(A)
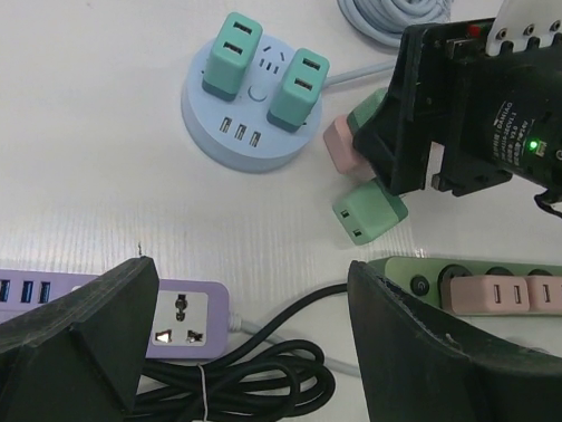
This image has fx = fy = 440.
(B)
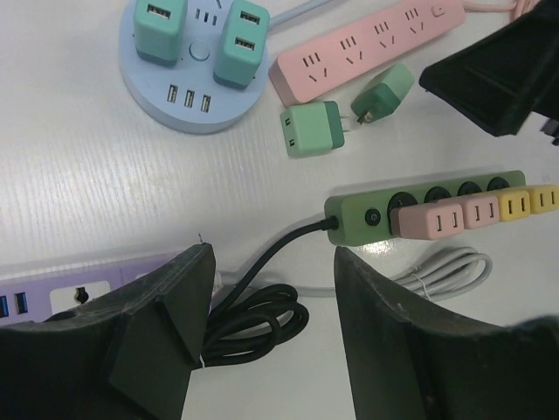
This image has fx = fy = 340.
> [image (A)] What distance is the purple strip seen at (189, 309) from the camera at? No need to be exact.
about 0.28 m
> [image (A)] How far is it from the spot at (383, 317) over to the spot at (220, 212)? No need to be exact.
about 0.24 m
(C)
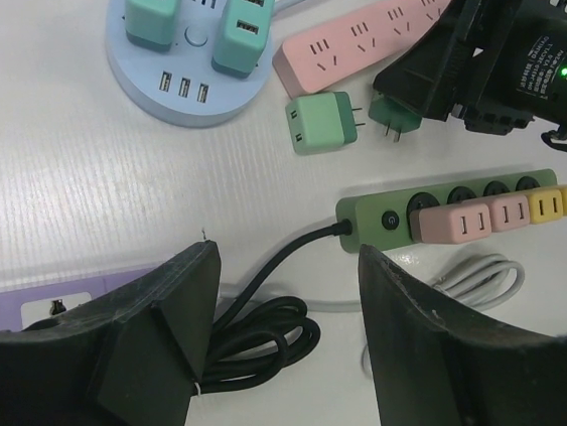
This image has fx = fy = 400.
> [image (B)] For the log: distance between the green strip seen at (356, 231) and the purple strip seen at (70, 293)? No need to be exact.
about 0.22 m
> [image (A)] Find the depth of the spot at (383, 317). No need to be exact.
about 0.10 m
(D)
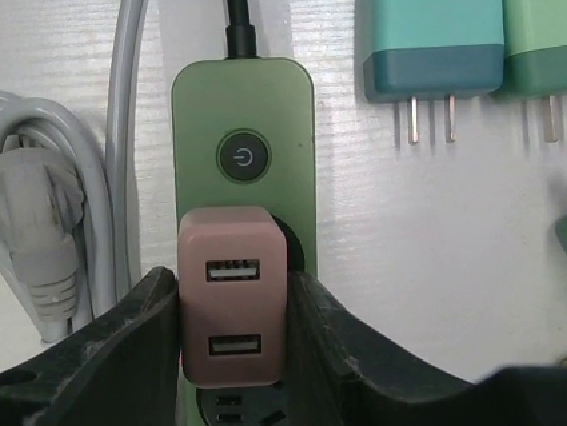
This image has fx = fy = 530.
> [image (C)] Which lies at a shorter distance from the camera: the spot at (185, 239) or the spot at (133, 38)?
the spot at (133, 38)
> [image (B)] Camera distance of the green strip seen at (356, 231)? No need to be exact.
about 0.30 m
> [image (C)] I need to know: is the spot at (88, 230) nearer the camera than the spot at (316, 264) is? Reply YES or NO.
YES
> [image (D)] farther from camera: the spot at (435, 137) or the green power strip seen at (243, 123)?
the spot at (435, 137)
